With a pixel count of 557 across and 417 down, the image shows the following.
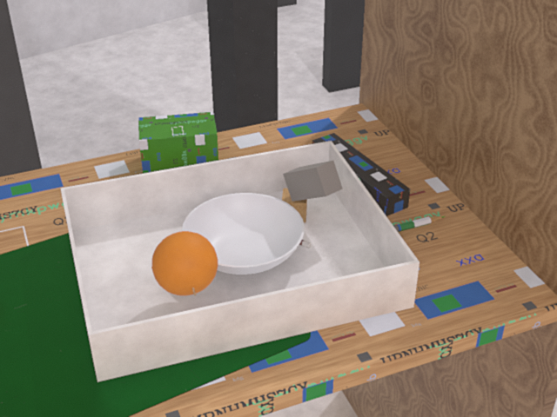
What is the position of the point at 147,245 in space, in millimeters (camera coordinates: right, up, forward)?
(-183, -52, 1133)

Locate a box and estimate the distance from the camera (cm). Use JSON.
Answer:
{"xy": [177, 141], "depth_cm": 124.2}

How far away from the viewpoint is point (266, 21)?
2.244 m

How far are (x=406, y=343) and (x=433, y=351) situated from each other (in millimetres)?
35

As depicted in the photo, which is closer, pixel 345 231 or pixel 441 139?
pixel 345 231

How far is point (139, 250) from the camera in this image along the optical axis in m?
1.123

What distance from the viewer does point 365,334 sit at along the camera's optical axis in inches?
39.20

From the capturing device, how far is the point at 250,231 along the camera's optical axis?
1.150 meters

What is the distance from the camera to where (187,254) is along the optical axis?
3.164 feet

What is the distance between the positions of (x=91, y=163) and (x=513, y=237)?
66.4 centimetres

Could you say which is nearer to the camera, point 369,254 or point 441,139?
point 369,254

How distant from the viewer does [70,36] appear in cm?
349.0

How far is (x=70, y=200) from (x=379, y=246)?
0.434 meters

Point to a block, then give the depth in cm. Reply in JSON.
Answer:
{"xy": [312, 181], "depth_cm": 110.3}

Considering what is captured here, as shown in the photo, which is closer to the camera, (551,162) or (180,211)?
(551,162)

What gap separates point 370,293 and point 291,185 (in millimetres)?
225

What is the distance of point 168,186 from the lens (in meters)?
1.169

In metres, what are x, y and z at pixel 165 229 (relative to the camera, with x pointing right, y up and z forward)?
(-0.161, -0.031, 1.162)

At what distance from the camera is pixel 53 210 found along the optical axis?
1208mm
